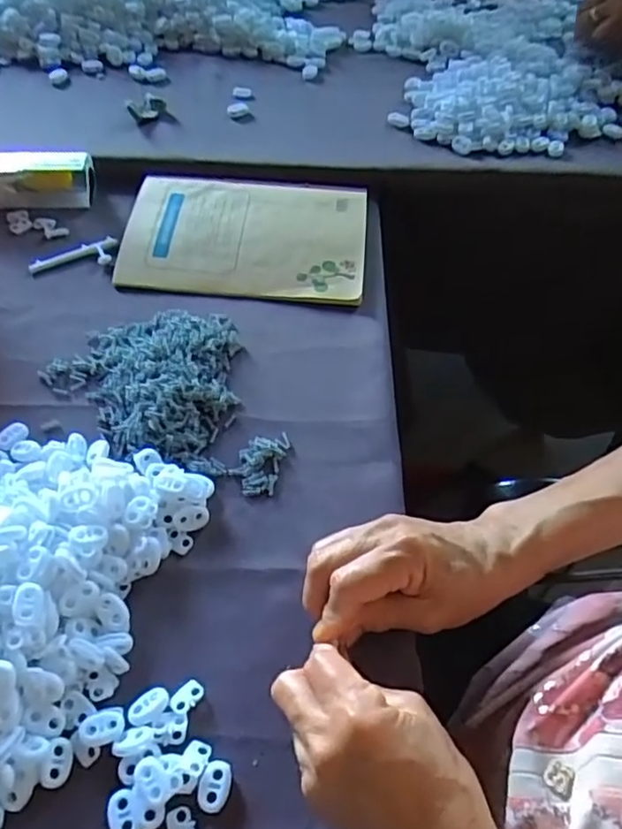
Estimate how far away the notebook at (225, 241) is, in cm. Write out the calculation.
Edges: (125, 231), (366, 249)
True size ≈ 21.2 cm
Size in the image = √((366 − 125)² + (249 − 231)²) = 242 px
Focal length ≈ 630 px
Distance from the camera = focal length × true size ÷ size in the image = 630 × 21.2 ÷ 242 = 55.2 cm
